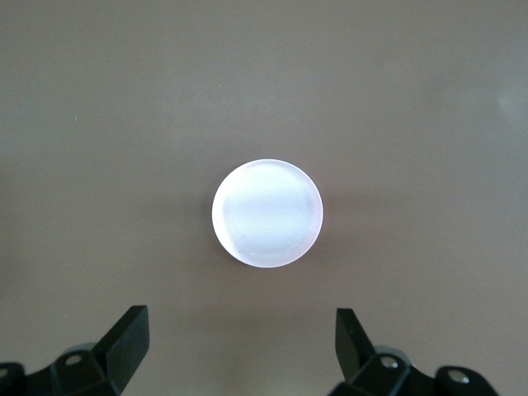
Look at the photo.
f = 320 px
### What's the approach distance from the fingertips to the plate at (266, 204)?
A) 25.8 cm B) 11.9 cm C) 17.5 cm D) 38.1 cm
D

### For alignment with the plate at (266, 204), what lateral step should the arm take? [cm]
Right: 1.6 cm.

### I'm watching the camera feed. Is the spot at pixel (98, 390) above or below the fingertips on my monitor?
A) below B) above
A

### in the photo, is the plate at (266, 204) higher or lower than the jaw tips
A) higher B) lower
A

